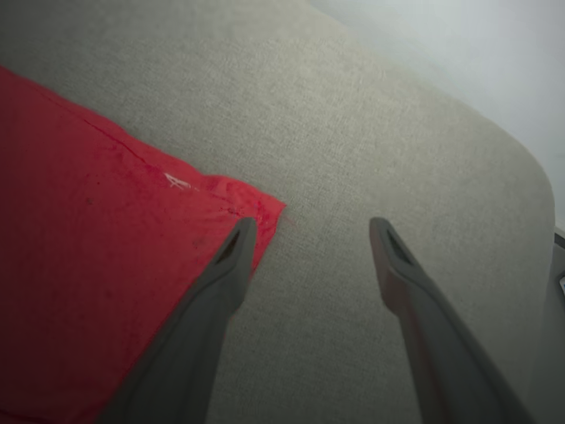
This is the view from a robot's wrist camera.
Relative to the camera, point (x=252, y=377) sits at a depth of 20 cm.
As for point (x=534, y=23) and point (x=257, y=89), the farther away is point (x=534, y=23).
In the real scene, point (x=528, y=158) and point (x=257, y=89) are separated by 33 cm, point to point.
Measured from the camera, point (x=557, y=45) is 33 cm away.
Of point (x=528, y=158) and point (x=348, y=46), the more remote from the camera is point (x=528, y=158).
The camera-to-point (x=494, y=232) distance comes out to 27 cm.
